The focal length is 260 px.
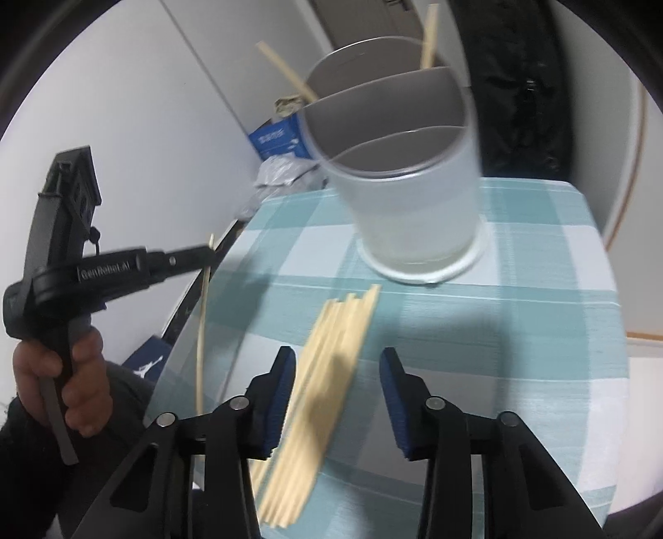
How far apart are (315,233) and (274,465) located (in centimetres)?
23.7

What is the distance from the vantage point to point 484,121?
0.999ft

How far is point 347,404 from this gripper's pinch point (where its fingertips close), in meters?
0.05

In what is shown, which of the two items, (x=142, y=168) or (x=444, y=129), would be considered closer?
(x=444, y=129)

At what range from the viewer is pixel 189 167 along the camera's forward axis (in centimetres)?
91.4

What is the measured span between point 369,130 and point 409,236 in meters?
0.08

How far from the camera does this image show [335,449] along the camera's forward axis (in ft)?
0.48

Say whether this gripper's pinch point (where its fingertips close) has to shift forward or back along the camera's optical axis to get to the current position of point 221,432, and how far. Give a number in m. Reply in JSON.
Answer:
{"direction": "back", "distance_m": 0.070}

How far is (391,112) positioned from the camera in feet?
0.48

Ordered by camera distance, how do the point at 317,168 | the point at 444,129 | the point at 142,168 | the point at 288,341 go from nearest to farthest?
the point at 444,129
the point at 288,341
the point at 142,168
the point at 317,168

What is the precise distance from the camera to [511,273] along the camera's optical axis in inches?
6.68

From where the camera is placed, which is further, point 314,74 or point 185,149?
point 185,149

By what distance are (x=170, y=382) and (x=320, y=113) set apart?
0.31 metres

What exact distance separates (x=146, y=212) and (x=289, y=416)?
1.05 metres

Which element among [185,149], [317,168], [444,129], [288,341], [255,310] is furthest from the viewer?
[317,168]

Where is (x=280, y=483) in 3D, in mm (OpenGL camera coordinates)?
(-42, -136, -138)

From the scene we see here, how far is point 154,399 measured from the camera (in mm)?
230

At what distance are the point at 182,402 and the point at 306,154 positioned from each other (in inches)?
50.36

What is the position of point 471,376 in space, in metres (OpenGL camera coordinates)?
(0.084, -0.056, -0.142)

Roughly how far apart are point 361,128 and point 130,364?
110.0 cm

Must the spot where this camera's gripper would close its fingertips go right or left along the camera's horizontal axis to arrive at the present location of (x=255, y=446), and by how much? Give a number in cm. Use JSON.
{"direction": "left", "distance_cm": 2.5}

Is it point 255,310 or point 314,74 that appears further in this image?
point 255,310

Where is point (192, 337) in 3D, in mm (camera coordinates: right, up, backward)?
(-174, -58, -262)

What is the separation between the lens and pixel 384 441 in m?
0.14

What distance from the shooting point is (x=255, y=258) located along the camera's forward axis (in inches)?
11.94

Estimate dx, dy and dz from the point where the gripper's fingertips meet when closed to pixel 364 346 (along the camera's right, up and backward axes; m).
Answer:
(0.017, -0.006, -0.055)

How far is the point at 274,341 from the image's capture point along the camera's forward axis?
21.7cm
